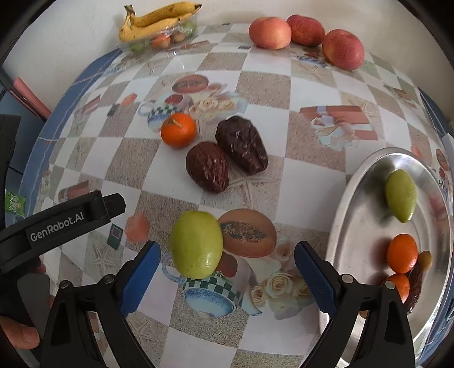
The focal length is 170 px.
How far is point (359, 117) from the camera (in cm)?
15.1
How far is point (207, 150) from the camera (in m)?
0.135
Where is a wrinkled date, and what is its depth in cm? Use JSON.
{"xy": [205, 160], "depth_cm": 13.4}
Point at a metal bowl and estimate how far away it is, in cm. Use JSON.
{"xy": [363, 229], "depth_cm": 12.5}
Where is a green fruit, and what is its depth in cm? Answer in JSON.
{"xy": [196, 235], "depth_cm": 11.3}
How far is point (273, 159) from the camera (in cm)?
15.8
